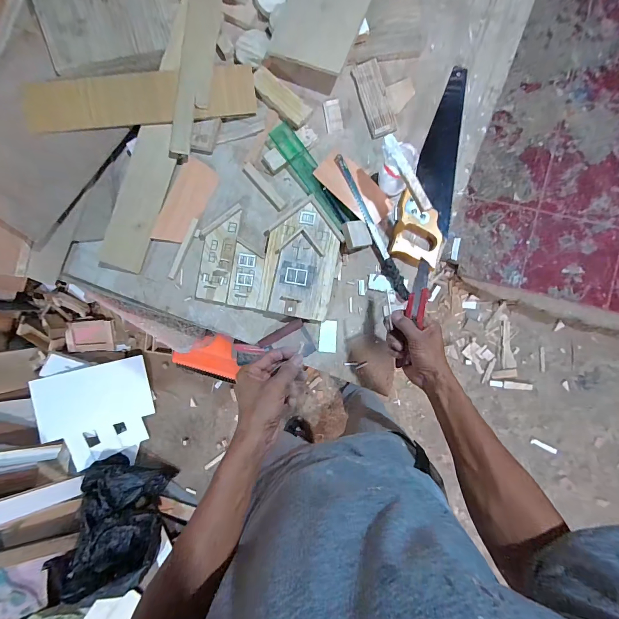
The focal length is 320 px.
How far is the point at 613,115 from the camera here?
3.903 ft

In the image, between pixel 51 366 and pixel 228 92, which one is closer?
pixel 228 92

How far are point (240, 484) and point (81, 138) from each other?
73.0cm

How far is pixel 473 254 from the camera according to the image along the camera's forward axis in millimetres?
1214

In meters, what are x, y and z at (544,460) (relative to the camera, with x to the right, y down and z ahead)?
(0.897, 0.576, 1.222)

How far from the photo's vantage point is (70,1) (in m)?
0.644

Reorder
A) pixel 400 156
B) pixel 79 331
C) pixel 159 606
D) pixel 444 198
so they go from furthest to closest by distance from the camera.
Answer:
pixel 79 331 > pixel 444 198 > pixel 400 156 > pixel 159 606

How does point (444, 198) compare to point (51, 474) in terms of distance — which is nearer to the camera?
point (444, 198)

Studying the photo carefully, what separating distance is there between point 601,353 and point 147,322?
157.3 centimetres

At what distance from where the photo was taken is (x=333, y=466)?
16.03 inches

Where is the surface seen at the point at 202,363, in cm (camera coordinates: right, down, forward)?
(-46.7, 23.9, 140.7)

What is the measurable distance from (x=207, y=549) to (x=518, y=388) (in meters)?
1.246

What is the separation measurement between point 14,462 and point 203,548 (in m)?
1.698

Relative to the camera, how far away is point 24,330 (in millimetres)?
1402

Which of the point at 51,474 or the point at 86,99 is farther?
the point at 51,474

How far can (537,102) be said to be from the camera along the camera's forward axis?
122.6 centimetres

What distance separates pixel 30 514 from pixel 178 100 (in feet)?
5.633

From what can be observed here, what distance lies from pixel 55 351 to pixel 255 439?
1.419 m

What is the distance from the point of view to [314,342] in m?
0.652

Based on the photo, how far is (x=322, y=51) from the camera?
2.148ft

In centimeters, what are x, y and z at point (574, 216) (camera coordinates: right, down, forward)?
(97.4, -34.2, 117.9)

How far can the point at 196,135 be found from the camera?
677 mm

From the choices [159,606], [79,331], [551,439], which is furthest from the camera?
[79,331]
